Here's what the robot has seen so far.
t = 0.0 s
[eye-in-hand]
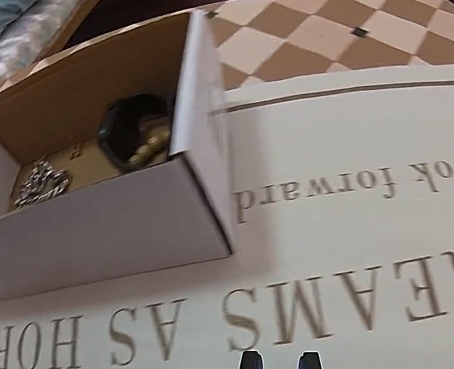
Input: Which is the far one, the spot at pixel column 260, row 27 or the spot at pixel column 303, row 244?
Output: The spot at pixel column 260, row 27
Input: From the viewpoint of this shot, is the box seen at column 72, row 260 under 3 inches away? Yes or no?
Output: No
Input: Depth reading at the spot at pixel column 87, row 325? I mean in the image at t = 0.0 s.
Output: 6.8 inches
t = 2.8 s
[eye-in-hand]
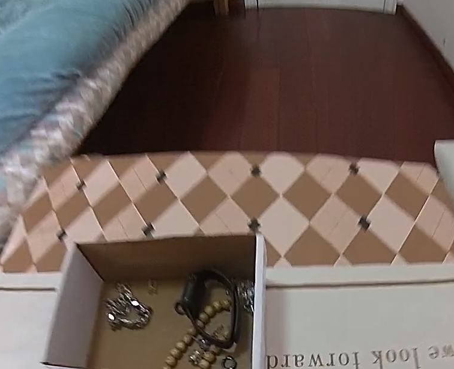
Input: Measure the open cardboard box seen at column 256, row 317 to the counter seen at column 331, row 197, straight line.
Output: 8.3 inches
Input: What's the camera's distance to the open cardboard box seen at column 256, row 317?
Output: 10.0 inches
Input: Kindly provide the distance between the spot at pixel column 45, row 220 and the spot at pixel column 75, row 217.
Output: 2.0 inches
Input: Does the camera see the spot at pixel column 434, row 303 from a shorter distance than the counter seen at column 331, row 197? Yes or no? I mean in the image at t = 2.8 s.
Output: Yes
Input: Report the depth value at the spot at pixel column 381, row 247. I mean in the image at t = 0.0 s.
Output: 6.2 inches
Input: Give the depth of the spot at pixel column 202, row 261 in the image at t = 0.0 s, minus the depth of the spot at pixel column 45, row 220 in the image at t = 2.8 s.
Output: -11.3 inches
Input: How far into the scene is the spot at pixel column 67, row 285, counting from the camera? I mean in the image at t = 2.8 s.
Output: 12.2 inches
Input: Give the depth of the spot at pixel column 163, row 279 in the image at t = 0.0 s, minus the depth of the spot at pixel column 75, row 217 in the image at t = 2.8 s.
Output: -11.0 inches
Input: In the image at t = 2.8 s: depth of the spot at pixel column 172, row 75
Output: 64.9 inches
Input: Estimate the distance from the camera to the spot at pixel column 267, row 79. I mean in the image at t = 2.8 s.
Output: 59.8 inches
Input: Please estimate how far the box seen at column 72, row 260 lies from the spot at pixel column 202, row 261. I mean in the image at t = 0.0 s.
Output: 2.6 inches
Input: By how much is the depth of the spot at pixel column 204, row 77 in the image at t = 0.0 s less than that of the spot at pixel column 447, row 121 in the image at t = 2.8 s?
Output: 41.9 inches
